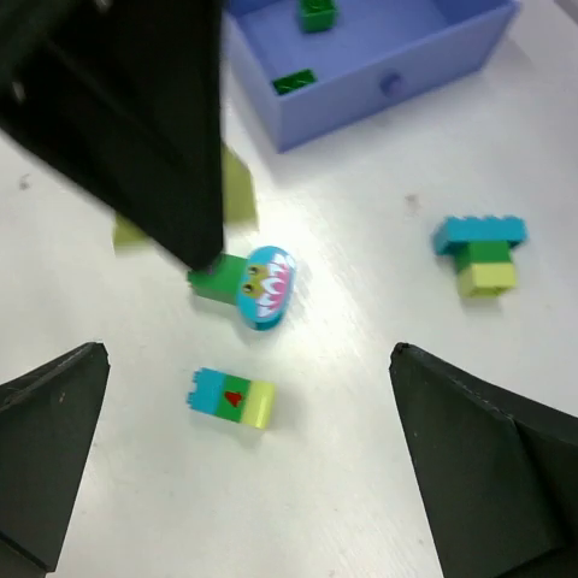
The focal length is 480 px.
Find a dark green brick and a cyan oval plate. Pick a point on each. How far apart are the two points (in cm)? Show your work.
Dark green brick: pixel (233, 384), depth ~ 34.6 cm
Cyan oval plate: pixel (265, 289), depth ~ 36.7 cm
Offset in the image plane ~ 7.3 cm
Depth offset = 36.7 - 34.6 = 2.1 cm
Straight-line distance = sqrt(offset in the image plane**2 + depth offset**2) = sqrt(7.3**2 + 2.1**2) = 7.6 cm
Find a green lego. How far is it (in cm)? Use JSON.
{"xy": [320, 18], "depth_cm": 45.9}
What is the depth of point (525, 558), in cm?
7.6
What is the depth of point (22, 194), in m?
0.438
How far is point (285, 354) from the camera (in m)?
0.382
